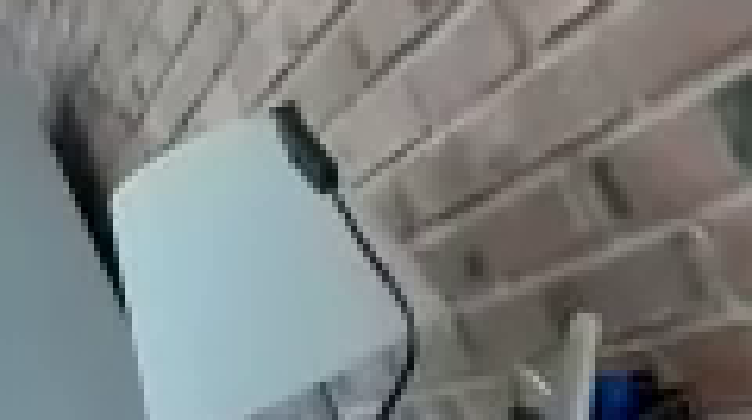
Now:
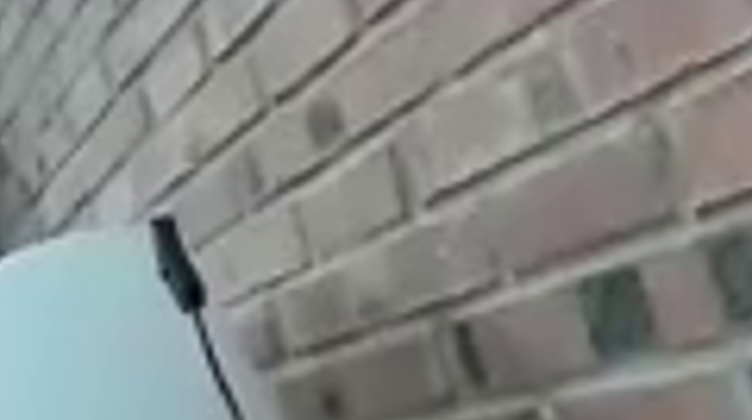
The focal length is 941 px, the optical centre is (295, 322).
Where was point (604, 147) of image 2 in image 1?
out of view
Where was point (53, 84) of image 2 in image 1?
[136, 6]
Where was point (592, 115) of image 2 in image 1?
out of view
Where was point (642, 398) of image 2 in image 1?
out of view
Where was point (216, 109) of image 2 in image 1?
out of view
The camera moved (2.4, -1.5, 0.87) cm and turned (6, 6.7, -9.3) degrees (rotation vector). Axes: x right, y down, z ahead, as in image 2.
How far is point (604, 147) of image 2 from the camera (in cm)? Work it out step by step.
Same point in image 1: out of view, so can't triangulate
Estimated depth ≈ 44.2 cm
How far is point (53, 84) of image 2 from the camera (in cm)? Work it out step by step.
Same point in image 1: (136, 6)
Lens distortion: too large to triangulate
Estimated depth ≈ 103.2 cm
